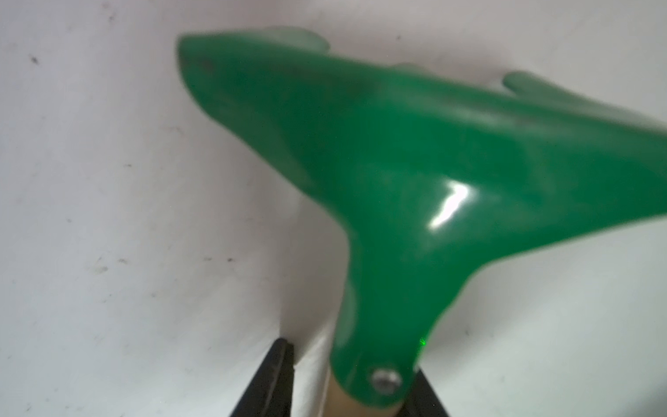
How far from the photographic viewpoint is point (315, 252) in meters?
0.08

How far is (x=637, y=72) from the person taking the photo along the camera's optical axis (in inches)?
2.56

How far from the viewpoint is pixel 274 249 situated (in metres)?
0.08

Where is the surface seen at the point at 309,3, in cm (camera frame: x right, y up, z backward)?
(-0.5, 4.2, -6.2)

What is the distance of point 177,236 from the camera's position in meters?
0.08

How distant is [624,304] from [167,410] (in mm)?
141

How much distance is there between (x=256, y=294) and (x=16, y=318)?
0.07 m

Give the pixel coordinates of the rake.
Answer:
(434, 161)

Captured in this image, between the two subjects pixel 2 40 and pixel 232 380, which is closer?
pixel 2 40

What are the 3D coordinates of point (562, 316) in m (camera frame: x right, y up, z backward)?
(0.064, -0.028, -0.086)

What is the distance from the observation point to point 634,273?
0.08 metres

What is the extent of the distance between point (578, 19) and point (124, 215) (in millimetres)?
119

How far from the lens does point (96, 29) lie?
2.58 inches

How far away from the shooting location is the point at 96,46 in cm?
6.7

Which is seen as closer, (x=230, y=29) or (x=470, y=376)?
(x=230, y=29)

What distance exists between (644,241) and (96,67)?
143 mm

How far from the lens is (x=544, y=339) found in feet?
0.29
